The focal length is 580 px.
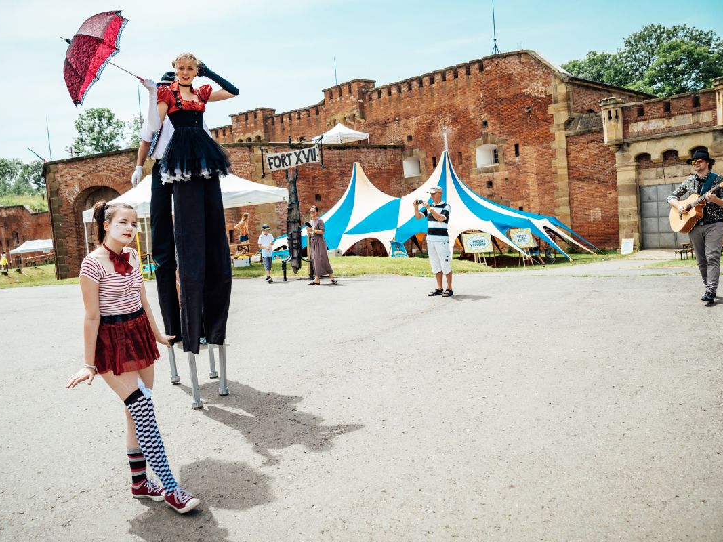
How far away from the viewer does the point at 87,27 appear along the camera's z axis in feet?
13.8

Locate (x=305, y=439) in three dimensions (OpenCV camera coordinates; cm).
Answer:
(-35, 107, 369)

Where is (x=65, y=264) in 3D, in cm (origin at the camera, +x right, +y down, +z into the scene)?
(-1436, -31, 2828)

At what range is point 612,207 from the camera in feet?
77.4

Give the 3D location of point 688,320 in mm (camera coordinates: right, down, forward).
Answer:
(3611, 550, 6407)

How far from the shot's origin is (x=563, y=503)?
2.73m

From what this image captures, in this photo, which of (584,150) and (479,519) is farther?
(584,150)

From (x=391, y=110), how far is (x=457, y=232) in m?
13.9

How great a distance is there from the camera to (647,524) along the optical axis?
8.28ft

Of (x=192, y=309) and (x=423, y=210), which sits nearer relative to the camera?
(x=192, y=309)

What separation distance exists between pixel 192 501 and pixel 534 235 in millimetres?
20025

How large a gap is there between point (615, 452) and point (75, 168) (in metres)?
29.4

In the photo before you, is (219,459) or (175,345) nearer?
(219,459)

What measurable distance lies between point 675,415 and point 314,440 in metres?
2.31

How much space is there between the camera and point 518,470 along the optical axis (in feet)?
10.1

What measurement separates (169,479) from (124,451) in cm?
95

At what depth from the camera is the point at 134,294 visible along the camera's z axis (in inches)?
126

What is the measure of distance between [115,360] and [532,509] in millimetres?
2190

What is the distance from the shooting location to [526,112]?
1050 inches

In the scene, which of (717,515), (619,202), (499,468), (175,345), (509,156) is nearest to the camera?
(717,515)

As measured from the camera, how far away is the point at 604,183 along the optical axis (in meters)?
23.9

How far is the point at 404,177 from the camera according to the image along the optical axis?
32425mm

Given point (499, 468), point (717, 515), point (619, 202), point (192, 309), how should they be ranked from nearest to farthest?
point (717, 515), point (499, 468), point (192, 309), point (619, 202)
